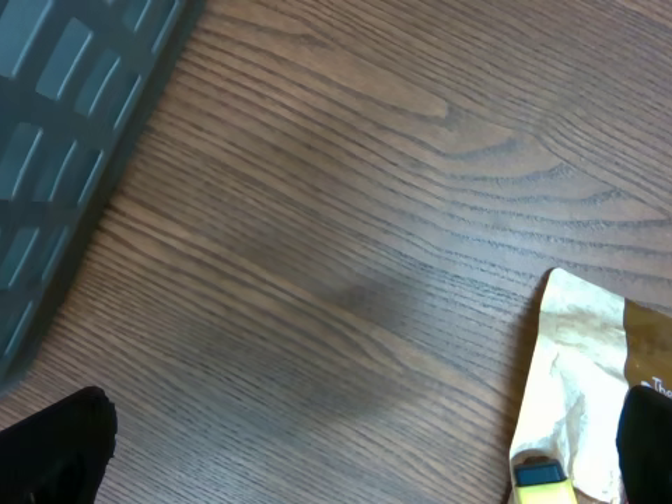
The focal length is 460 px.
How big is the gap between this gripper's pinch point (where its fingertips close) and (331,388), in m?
0.150

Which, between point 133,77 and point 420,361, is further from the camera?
point 420,361

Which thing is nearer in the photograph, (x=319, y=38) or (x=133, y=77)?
(x=133, y=77)

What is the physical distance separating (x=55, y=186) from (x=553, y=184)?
23.3cm

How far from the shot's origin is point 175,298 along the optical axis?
0.800 feet

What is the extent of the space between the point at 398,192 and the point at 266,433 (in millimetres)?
145

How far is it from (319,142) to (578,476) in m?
0.208

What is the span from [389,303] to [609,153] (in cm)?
14.2

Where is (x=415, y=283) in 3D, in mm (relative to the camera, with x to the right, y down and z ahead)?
(42, 17, 238)

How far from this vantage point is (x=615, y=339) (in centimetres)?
22.1

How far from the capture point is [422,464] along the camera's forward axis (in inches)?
9.39

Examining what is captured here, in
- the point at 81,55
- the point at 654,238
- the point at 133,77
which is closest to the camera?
the point at 81,55

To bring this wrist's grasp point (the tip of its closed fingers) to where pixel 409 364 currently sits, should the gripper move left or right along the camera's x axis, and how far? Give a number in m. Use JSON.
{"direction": "right", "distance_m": 0.035}

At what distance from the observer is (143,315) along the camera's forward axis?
0.803 ft

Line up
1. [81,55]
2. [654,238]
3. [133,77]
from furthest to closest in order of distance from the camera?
[654,238] > [133,77] > [81,55]

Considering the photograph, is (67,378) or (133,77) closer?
(133,77)

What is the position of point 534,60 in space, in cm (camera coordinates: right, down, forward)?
(10.5, -10.2, 23.6)

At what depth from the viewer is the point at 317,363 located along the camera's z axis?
0.241 m

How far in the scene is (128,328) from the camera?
0.804 feet

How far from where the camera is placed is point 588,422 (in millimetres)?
90

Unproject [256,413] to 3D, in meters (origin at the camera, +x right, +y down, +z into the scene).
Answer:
(-0.042, 0.086, 0.242)

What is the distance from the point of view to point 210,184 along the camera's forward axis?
24.3 cm

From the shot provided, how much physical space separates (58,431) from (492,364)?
0.680 feet

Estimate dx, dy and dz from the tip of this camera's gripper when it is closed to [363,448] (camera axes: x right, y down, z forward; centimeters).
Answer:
(1.1, 7.0, 14.5)

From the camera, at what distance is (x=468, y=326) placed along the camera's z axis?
237 mm

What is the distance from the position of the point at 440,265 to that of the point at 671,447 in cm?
17.0

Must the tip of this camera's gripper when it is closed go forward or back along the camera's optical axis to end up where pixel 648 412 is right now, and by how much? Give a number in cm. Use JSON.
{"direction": "back", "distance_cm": 1.9}
